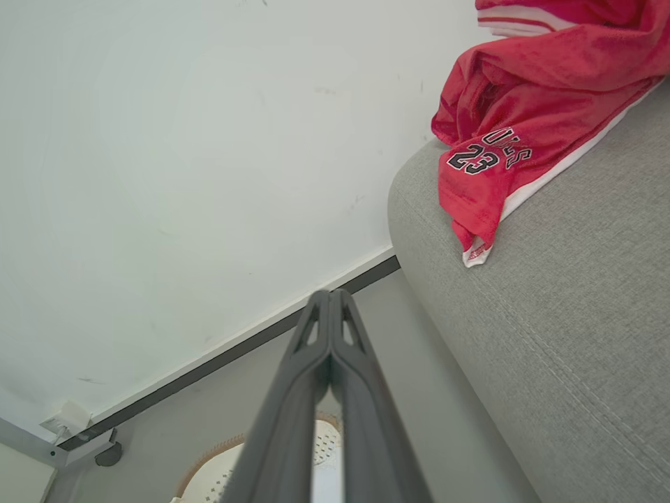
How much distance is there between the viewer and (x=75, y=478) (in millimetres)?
853

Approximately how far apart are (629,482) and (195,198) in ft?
2.387

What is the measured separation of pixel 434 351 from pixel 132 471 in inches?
31.25

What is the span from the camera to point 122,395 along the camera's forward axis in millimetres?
924

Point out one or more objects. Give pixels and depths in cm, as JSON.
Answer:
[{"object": "seat", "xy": [622, 314], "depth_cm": 18.1}, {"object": "clothing", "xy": [539, 104], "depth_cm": 26.1}]

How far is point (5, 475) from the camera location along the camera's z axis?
2.326 ft

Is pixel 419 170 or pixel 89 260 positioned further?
pixel 89 260

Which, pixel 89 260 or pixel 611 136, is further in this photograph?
pixel 89 260

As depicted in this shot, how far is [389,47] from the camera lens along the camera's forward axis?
62.4 centimetres

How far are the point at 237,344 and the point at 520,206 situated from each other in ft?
2.568

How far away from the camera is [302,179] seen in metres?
0.714

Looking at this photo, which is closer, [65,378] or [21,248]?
[21,248]

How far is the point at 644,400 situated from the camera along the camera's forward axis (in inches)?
6.20

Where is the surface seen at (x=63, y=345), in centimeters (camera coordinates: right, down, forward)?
(-67.7, 23.2, 81.5)

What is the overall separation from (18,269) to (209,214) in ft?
1.412

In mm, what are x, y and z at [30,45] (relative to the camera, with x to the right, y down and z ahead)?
(-483, -328, 536)

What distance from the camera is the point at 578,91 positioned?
241 millimetres

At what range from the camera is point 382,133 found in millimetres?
693
